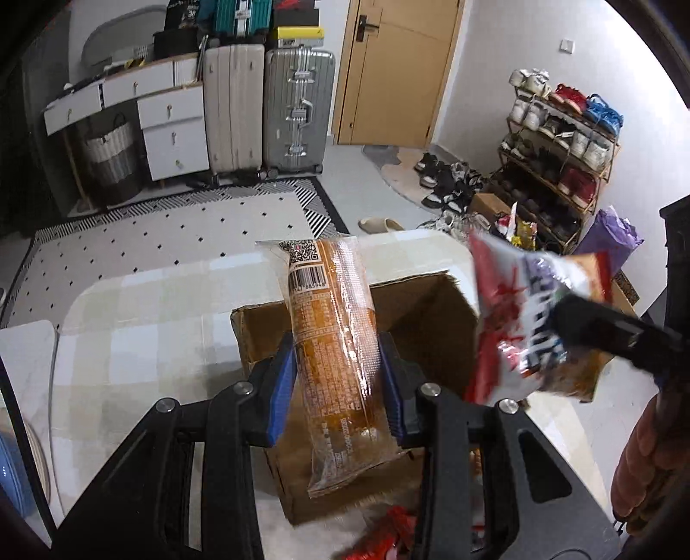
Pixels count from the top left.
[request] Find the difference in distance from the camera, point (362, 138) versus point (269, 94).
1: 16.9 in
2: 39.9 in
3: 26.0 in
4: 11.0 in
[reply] 2
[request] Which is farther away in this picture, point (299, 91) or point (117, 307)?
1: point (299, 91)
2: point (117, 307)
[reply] 1
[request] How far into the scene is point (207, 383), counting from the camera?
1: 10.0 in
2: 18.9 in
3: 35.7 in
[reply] 1
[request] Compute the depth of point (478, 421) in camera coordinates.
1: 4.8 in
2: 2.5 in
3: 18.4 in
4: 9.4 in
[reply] 2
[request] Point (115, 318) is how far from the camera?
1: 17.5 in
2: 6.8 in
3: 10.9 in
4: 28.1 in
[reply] 3
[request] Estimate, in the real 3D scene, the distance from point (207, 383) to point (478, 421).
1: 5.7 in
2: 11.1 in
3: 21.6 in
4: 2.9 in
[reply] 2
